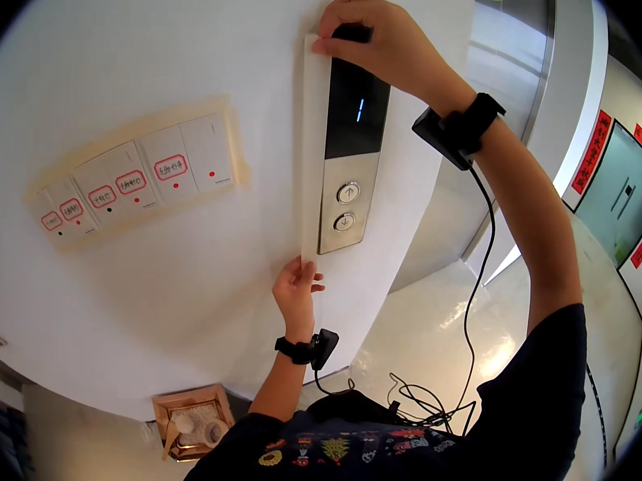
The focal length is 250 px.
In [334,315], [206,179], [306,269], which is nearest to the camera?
[206,179]

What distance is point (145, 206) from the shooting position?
0.210 metres

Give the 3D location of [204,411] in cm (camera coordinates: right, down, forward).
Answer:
(-42.3, 63.1, 66.8)

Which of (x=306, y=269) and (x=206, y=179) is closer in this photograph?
(x=206, y=179)

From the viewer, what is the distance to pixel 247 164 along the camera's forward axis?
0.815ft

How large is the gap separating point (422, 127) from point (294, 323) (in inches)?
11.89

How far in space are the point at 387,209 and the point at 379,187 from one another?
6.2cm

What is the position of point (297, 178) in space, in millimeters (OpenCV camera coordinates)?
(-28, -73, 281)

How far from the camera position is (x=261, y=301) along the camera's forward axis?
0.442 m

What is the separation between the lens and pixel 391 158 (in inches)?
12.25

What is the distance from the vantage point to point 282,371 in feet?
1.094

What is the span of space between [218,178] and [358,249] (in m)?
0.297

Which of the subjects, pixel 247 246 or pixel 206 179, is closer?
pixel 206 179

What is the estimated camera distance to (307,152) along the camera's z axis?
246 millimetres

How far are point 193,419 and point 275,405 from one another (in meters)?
0.631

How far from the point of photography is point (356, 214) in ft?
1.221

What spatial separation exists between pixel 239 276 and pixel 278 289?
0.070 meters

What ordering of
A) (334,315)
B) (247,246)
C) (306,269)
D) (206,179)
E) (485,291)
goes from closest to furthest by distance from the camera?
(206,179) → (247,246) → (306,269) → (334,315) → (485,291)

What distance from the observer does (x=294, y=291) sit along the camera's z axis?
36.5 cm

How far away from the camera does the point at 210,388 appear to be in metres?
0.685

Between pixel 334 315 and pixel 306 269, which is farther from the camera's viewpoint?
pixel 334 315

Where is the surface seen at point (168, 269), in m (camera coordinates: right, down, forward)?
(-0.215, 0.041, 0.298)

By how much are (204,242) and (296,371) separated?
23.6cm
